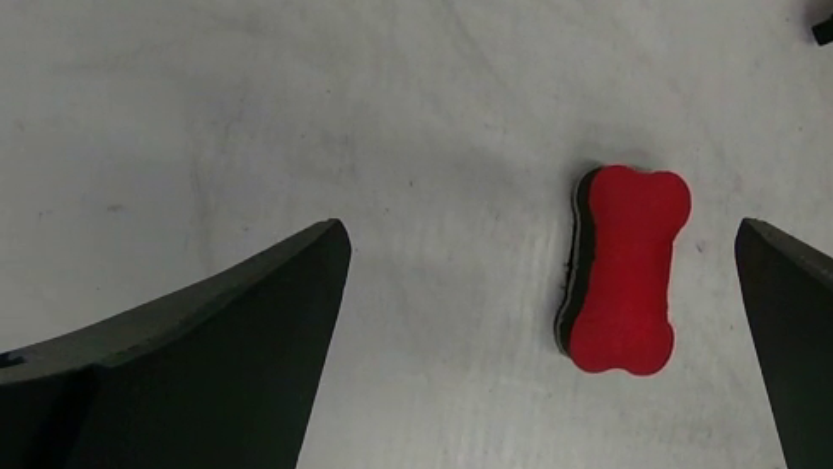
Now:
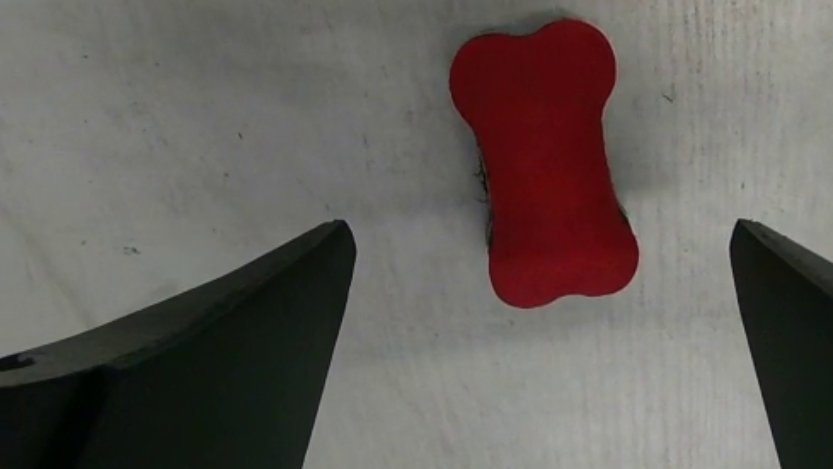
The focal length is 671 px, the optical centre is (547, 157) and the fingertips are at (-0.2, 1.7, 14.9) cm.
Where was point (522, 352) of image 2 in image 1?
[549, 424]
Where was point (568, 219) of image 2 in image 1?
[636, 307]
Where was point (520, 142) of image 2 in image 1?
[622, 241]
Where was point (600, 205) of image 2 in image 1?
[658, 304]
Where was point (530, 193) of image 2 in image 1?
[618, 280]
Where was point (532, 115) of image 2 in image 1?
[634, 225]
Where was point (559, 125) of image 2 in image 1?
[649, 238]
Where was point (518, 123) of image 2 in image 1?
[624, 228]
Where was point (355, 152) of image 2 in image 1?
[486, 222]
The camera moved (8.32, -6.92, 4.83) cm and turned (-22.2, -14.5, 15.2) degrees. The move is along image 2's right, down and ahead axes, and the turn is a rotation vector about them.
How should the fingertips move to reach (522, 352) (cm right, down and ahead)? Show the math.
Same point in image 1: (549, 424)
Lens distortion: small
With the camera's turn undone = (549, 424) rotated by (22.2, 14.5, -15.2) degrees = (752, 126)
Disparity in x = 752 - 522 = 230 px
Pixels from centre = 752 - 547 = 205 px
Depth = (focal length · move right - pixels from centre · move ahead) / disparity = (671 · 8.32 - 205 · 4.83) / 230 = (5582.72 - 990.15) / 230 = 4592.57 / 230 = 20.0 cm
Right of the camera = (x - centre x) · depth / focal length = (522 - 547) · 20.0 / 671 = -0.7 cm
Down from the camera = (y - centre y) · depth / focal length = (352 - 157) · 20.0 / 671 = 5.8 cm
Offset = (right, down, depth) - fingertips = (-0.7, 5.8, 20.0) - (-0.2, 1.7, 14.9) = (-0.5, 4.1, 5.1) cm
Between the fingers? no
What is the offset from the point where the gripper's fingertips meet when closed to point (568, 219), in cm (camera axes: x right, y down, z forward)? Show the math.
Same point in image 1: (636, 307)
Lens distortion: small
With the camera's turn undone = (636, 307) rotated by (22.2, 14.5, -15.2) degrees = (822, -8)
Disparity in x = 822 - 568 = 254 px
Pixels from centre = 822 - 547 = 275 px
Depth = (focal length · move right - pixels from centre · move ahead) / disparity = (671 · 8.32 - 275 · 4.83) / 254 = (5582.72 - 1328.25) / 254 = 4254.47 / 254 = 16.7 cm
Right of the camera = (x - centre x) · depth / focal length = (568 - 547) · 16.7 / 671 = 0.5 cm
Down from the camera = (y - centre y) · depth / focal length = (219 - 157) · 16.7 / 671 = 1.5 cm
Offset = (right, down, depth) - fingertips = (0.5, 1.5, 16.7) - (-0.2, 1.7, 14.9) = (0.7, -0.2, 1.8) cm
Between the fingers? maybe
